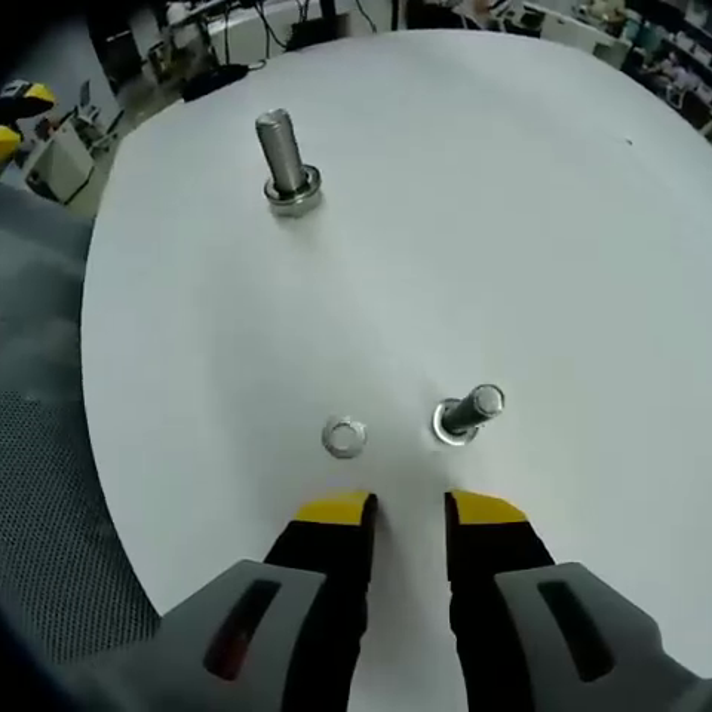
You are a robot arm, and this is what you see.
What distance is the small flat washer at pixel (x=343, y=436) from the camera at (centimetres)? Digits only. 13.5
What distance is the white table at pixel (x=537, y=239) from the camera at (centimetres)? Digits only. 17.4
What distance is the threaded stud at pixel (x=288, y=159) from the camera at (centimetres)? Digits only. 14.2
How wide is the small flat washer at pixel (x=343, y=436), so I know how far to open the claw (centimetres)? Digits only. 2.0
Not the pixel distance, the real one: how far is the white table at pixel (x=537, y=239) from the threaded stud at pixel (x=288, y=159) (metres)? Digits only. 0.156
